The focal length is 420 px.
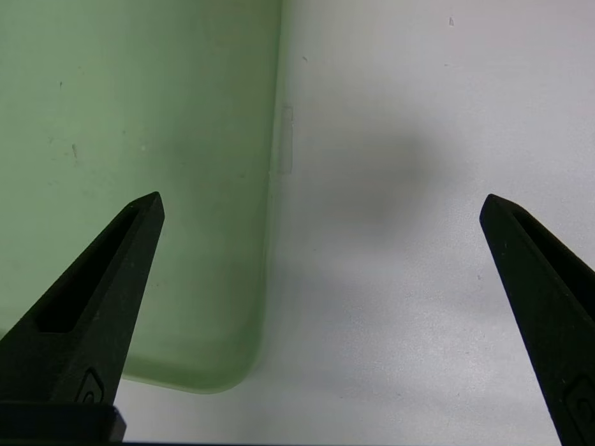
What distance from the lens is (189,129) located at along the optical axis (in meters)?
0.20

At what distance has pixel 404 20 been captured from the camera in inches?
6.99

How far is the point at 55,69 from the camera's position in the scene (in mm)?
203

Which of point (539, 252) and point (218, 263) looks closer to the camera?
point (539, 252)

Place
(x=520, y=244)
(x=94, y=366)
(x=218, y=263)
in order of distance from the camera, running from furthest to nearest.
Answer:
(x=218, y=263) → (x=520, y=244) → (x=94, y=366)

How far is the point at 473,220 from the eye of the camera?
0.19 m

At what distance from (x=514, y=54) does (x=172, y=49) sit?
150 millimetres

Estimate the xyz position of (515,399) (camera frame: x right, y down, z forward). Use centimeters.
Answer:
(10.2, 8.3, 19.6)

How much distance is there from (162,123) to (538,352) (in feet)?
0.58

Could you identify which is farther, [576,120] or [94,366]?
[576,120]

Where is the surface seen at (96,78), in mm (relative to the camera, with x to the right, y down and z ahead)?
(-99, -71, 201)

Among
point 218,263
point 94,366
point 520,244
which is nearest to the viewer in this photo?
point 94,366

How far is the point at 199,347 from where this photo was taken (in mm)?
215

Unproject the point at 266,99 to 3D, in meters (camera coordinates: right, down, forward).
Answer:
(-0.014, -0.057, 0.190)

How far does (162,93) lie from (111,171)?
4.8 centimetres

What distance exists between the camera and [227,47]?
18.9 cm

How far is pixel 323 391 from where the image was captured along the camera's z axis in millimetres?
210

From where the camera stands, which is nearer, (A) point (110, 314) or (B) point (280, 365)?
(A) point (110, 314)

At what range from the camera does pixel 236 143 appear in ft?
0.64

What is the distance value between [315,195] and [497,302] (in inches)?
3.78

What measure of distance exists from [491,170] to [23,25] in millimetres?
235

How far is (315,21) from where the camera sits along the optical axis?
0.18 metres

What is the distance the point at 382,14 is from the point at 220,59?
0.07 meters
